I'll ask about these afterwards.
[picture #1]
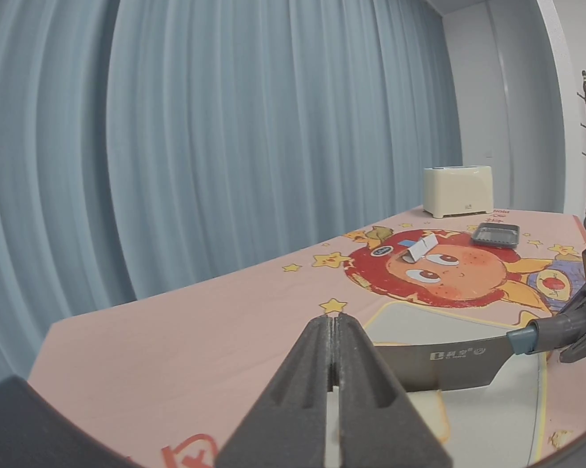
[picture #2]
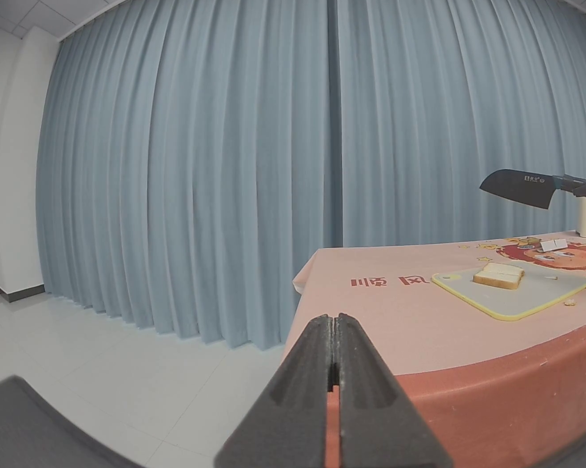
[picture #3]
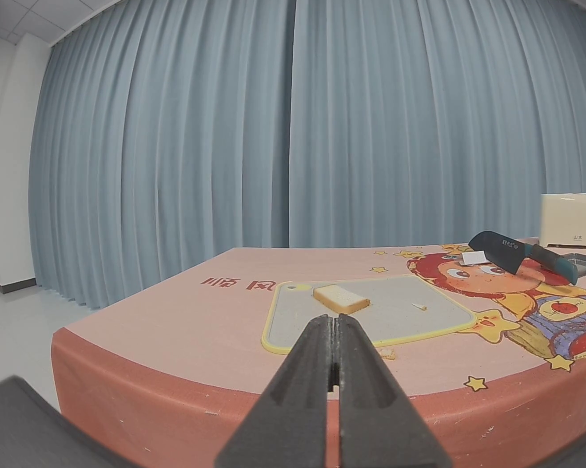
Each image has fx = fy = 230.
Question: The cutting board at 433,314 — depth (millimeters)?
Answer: 257

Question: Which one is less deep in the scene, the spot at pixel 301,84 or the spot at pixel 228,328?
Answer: spot at pixel 228,328

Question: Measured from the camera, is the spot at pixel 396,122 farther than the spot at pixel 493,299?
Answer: yes

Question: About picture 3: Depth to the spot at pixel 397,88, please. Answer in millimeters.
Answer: 1003

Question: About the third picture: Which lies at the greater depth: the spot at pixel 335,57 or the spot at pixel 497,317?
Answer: spot at pixel 335,57

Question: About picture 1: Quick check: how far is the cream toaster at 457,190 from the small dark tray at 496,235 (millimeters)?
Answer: 246

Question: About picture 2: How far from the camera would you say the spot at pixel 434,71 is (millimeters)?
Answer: 969

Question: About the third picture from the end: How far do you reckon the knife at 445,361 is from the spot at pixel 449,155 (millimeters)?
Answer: 2568

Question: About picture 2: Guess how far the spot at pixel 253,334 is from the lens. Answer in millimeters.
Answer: 1421

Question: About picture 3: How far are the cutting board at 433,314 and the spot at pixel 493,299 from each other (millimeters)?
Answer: 114

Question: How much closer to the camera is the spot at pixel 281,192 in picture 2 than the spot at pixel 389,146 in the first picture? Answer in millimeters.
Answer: 192

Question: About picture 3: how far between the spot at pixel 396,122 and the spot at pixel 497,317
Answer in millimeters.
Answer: 1122

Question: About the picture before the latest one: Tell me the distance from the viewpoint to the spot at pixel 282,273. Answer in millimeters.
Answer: 1292

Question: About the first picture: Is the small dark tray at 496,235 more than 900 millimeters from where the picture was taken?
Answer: no

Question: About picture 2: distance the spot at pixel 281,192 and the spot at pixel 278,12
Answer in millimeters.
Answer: 1226

